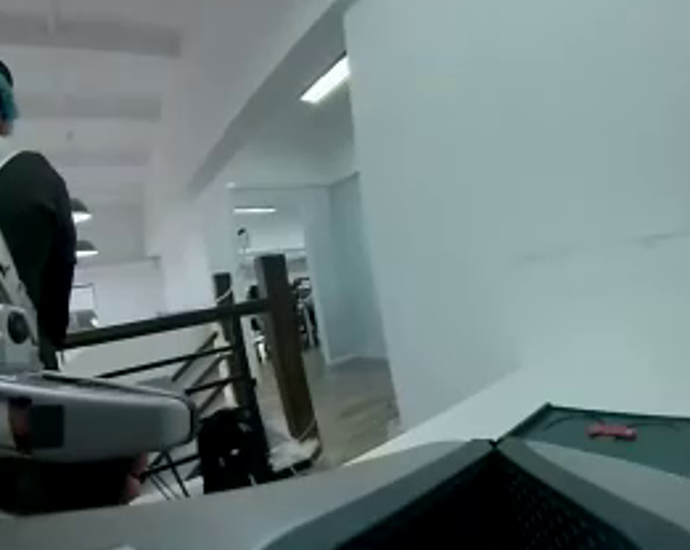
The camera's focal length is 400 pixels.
Comparing how far the spot at pixel (569, 284) and the spot at pixel (498, 294) are from the camera, the nearer is the spot at pixel (569, 284).
distance from the spot at pixel (614, 162) to the spot at pixel (281, 38) is roughly 1670 mm
The camera sees the spot at pixel (281, 38) at a depth of 1783 mm.
Looking through the camera, the spot at pixel (302, 210) is about 4726 mm away.
